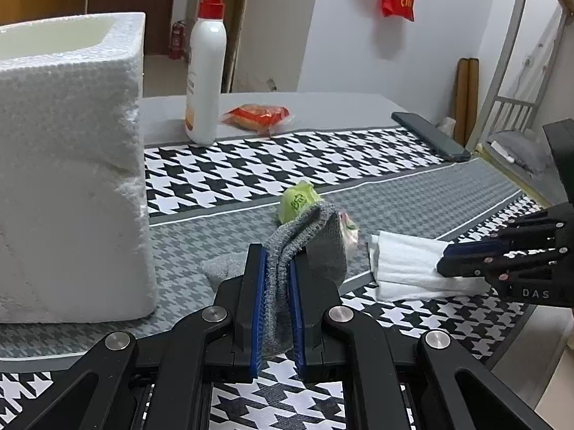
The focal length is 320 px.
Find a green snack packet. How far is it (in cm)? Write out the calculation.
Pixel: (300, 195)
Opposite edges: (278, 212), (313, 187)
Span in the image = sqrt((313 - 278)**2 + (212 - 187)**2) = 43 px
Physical span ~ 3.7 cm
Depth = focal length * physical span / span in the image = 320 * 3.7 / 43 = 27.5 cm
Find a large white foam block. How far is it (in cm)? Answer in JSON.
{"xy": [4, 174], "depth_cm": 9.1}
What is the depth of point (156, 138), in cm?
36.6
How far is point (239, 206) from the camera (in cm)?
28.9
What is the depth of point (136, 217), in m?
0.131
